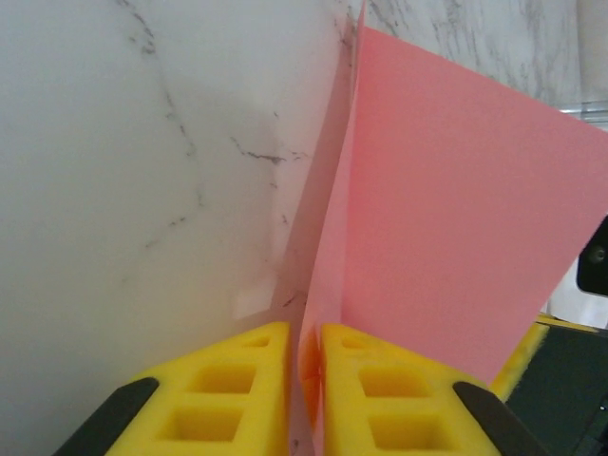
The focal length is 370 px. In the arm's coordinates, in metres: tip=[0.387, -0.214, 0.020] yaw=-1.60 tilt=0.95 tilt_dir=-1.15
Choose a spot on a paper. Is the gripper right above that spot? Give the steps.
Paper: pixel (476, 184)
Spot straight below the gripper: (304, 341)
Error right in the image ~ 0.054 m
Error up in the image ~ 0.039 m
Image right, in the arm's axes = (cos(yaw), sin(yaw)) = (cos(-1.60), sin(-1.60)) = (-0.029, -1.000)
Image up, in the arm's axes = (-sin(yaw), cos(yaw)) = (1.000, -0.029)
Move = error right * image right + error up * image up = 0.054 * (-0.029, -1.000) + 0.039 * (1.000, -0.029) = (0.037, -0.055) m
New position = tip + move = (0.387, -0.214) + (0.037, -0.055) = (0.424, -0.269) m
Distance to move = sqrt(0.037**2 + (-0.055)**2) = 0.066 m
Lined up (within 0.02 m)? 0.066 >= 0.02, so no
